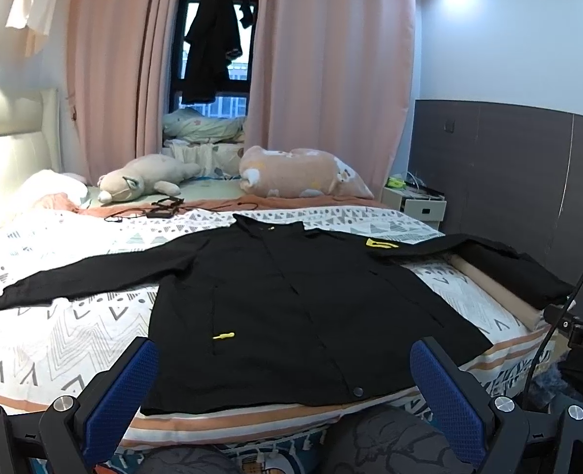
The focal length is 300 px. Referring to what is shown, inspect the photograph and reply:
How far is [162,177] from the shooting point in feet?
4.711

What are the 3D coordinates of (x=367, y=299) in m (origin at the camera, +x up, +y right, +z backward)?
(-0.119, 0.147, -0.563)

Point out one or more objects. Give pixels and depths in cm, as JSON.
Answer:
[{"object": "large black jacket", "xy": [280, 302], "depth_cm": 54.1}, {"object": "patterned bedspread", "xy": [35, 341], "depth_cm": 33.3}]

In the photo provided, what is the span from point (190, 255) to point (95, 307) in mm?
273

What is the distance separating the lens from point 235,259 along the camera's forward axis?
0.709 meters

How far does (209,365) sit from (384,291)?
0.383 metres

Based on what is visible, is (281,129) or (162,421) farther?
(281,129)

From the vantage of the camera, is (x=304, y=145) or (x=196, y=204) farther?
(x=304, y=145)

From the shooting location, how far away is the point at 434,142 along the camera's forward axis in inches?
79.76

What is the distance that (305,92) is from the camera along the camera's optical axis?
71.64 inches

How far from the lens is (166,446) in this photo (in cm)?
28.3

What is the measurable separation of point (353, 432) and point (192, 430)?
8.00 inches

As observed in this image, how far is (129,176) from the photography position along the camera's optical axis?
1.271m

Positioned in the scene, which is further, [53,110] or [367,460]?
[53,110]

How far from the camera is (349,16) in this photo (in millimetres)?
1632

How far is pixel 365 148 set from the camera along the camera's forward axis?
2.030 metres

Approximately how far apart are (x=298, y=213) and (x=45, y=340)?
3.079ft

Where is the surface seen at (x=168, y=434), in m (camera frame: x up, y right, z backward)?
(-0.235, -0.146, -0.282)
